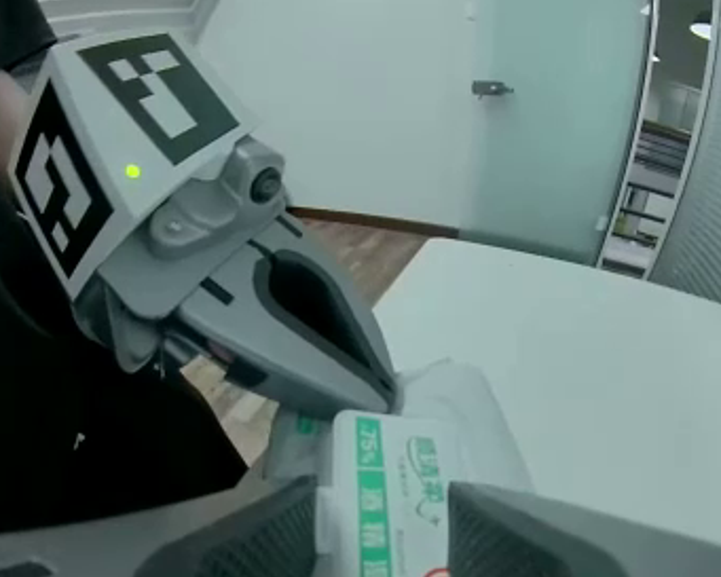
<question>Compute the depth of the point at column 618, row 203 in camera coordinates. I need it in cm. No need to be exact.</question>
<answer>152 centimeters.</answer>
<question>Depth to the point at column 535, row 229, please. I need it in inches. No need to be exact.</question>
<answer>73 inches.</answer>
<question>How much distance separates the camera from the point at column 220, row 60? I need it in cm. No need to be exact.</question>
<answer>235 centimeters.</answer>
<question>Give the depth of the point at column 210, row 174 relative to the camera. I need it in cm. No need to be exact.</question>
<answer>12 centimeters.</answer>
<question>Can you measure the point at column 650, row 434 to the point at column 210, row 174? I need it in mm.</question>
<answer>298 millimeters.</answer>
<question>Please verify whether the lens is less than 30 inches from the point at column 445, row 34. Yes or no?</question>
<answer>No.</answer>
